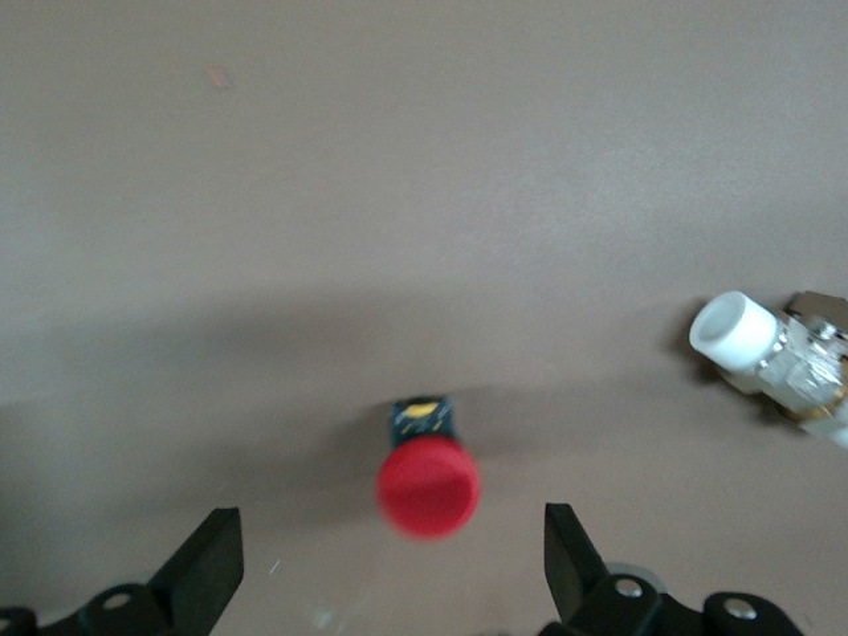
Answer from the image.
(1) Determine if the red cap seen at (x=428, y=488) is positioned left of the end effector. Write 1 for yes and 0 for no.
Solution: 0
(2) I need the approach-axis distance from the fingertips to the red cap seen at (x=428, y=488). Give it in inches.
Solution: 1.2 in.
